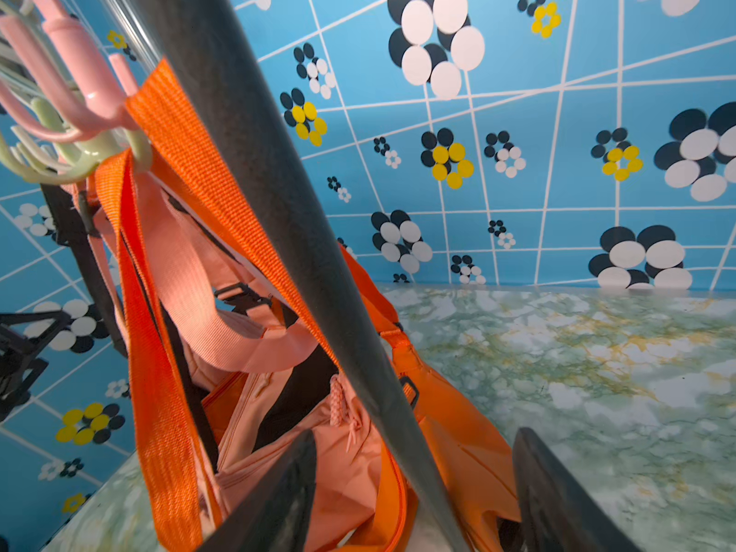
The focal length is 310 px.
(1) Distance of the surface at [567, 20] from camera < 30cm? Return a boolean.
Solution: false
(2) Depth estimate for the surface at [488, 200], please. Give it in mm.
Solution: The depth is 588mm.
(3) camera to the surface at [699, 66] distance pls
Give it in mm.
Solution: Roughly 341mm.
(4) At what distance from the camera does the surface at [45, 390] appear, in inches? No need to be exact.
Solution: The surface at [45, 390] sits about 27in away.
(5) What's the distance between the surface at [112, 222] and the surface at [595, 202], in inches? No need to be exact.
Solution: 25in or so.
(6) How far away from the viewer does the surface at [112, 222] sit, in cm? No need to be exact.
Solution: About 19cm.
